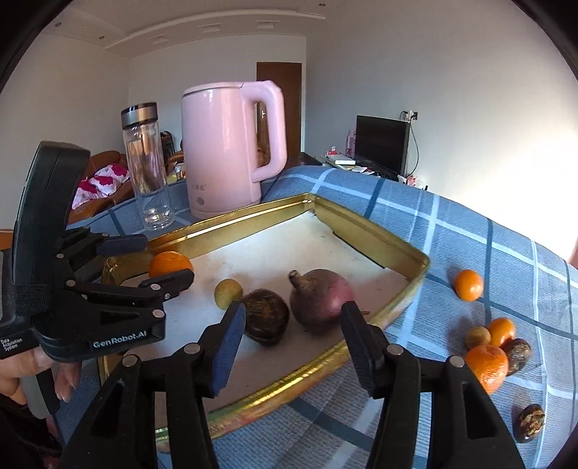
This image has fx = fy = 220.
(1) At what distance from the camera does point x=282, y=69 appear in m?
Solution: 3.199m.
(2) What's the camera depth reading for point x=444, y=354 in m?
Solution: 0.150m.
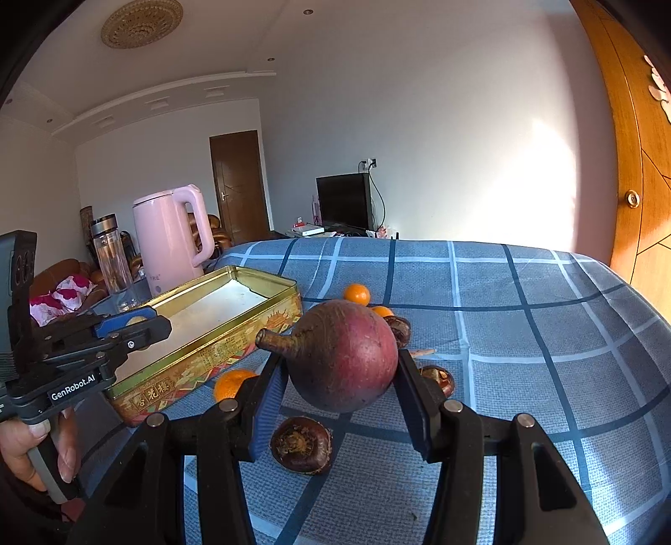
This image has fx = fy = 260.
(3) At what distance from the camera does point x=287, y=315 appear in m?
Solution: 0.329m.
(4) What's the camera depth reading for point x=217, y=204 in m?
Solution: 3.899m.
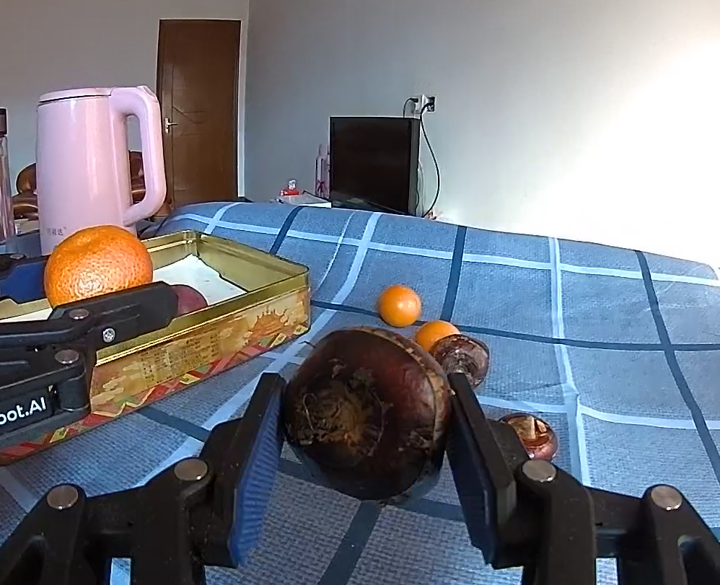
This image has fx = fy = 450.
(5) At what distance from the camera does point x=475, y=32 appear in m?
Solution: 1.552m.
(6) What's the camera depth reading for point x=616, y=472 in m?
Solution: 0.204m.
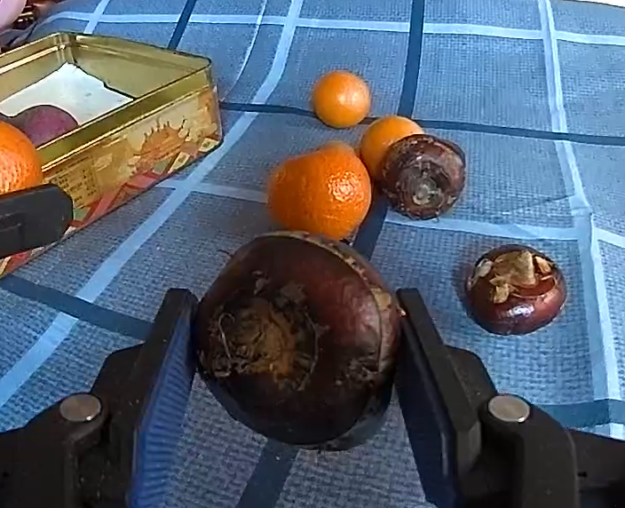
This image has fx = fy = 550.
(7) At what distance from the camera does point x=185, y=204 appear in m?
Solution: 0.280m.
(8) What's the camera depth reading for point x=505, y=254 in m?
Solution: 0.205m.
